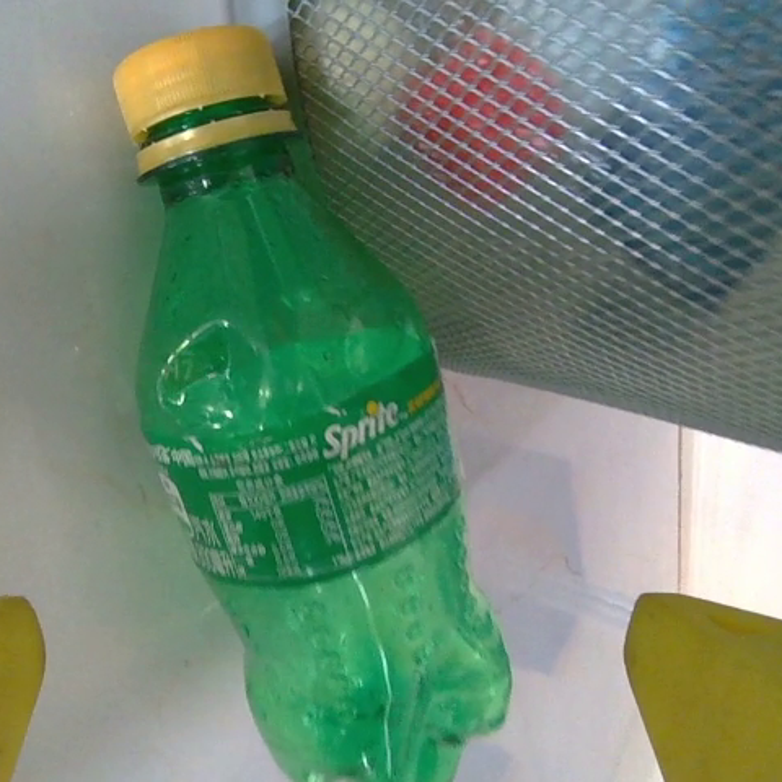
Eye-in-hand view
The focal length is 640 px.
you're the gripper. is the green bottle at <290, 391> less than 50 millimeters from your fingertips? Yes.
Measure how far the yellow cap at <207, 65> sits above or below the gripper's centerline in the wrist view. [mm] Roughly is fine. up by 75
how far left-right is the yellow cap at <207, 65> relative to the hand
[mm] Roughly is fine. left by 21
Estimate depth: the yellow cap at <207, 65>. [mm] Roughly is fine. Digits only. 105
